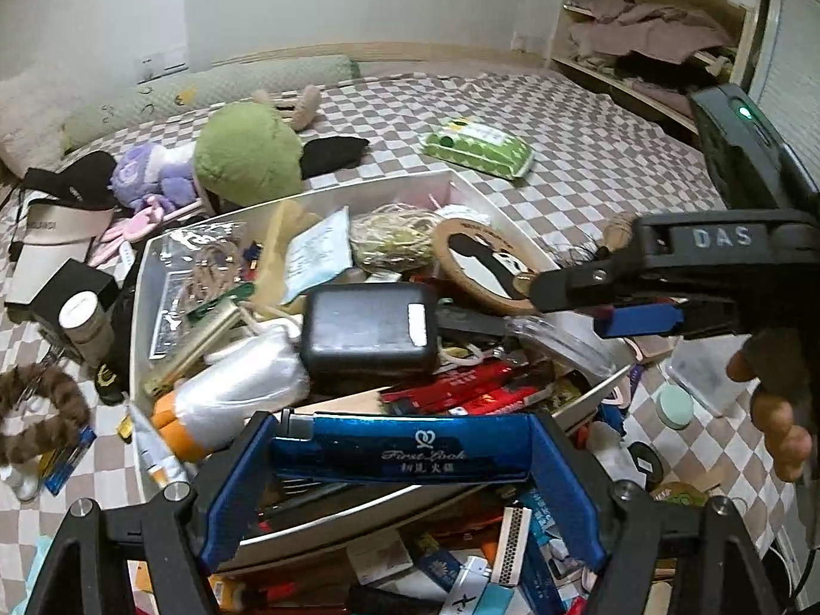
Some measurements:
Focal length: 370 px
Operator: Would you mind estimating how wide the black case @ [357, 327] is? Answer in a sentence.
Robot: The span of the black case @ [357, 327] from edge to edge is 7.5 cm.
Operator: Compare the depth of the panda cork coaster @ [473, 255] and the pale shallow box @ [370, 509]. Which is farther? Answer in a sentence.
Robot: Comparing how far the panda cork coaster @ [473, 255] and the pale shallow box @ [370, 509] are from the camera, the farther is the panda cork coaster.
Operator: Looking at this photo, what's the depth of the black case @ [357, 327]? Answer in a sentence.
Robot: The distance between the camera and the black case @ [357, 327] comes out to 20.2 cm.
